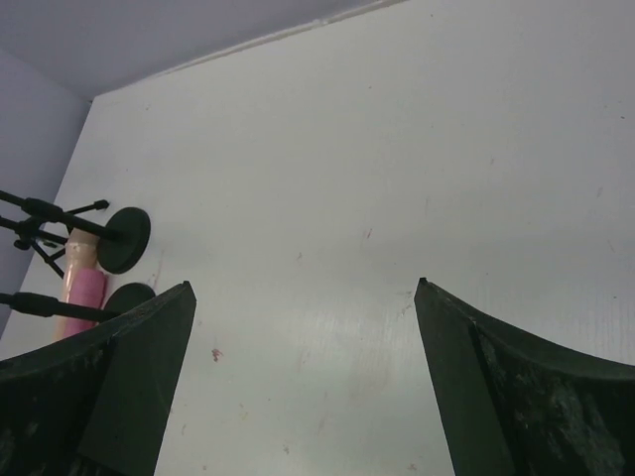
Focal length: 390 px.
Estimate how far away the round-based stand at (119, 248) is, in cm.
58.8
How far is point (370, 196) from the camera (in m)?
0.423
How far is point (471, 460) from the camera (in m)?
0.096
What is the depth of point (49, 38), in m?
0.714
